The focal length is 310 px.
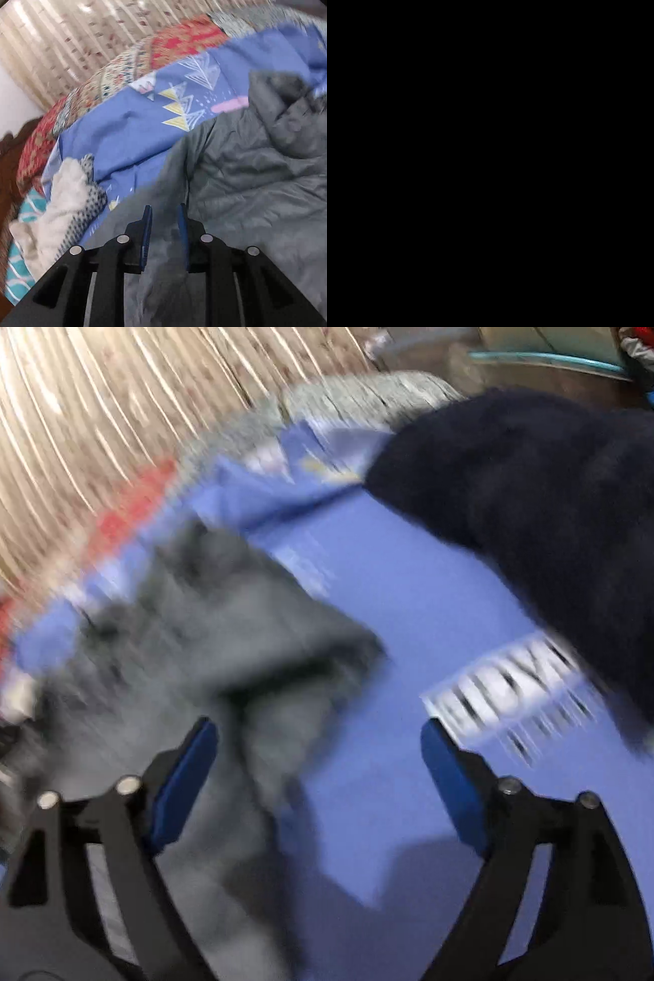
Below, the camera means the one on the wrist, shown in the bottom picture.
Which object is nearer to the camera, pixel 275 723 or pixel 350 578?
pixel 275 723

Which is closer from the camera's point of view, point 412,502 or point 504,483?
point 504,483

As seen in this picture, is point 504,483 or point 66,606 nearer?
point 504,483

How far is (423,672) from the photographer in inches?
7.86

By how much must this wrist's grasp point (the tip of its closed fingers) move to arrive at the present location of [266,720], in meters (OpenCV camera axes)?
(-0.036, 0.010, 0.063)

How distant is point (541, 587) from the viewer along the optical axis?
164 millimetres

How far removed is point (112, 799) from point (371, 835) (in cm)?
13.5

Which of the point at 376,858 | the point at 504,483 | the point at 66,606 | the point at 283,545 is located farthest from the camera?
the point at 66,606

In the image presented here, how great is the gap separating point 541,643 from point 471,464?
164mm

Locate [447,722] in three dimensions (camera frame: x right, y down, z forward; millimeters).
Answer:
(72, 41, 171)

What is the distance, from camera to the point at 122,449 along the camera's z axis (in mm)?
836

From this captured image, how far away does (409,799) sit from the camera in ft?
0.501

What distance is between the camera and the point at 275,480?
16.35 inches

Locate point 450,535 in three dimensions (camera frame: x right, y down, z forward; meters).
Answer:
(0.119, -0.113, 0.264)

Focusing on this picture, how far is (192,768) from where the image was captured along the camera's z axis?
0.286 feet

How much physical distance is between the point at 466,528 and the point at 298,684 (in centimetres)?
19.6

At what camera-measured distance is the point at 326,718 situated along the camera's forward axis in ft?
0.653

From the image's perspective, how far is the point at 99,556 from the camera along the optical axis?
19.88 inches

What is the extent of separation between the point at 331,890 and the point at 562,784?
0.448 feet

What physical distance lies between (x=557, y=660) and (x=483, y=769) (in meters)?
0.128

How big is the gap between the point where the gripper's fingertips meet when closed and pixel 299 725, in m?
0.066

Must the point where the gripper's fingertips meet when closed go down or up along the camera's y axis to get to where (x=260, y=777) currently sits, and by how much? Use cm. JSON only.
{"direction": "down", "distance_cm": 4.6}

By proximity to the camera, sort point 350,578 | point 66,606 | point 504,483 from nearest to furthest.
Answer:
1. point 504,483
2. point 350,578
3. point 66,606

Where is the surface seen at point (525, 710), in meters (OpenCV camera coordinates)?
(0.116, 0.034, 0.150)

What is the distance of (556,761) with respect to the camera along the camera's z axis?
0.124 meters

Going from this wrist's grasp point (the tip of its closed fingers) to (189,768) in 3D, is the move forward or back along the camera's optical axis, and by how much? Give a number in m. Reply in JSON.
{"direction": "back", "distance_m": 0.045}

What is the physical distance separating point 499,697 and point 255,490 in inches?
16.76
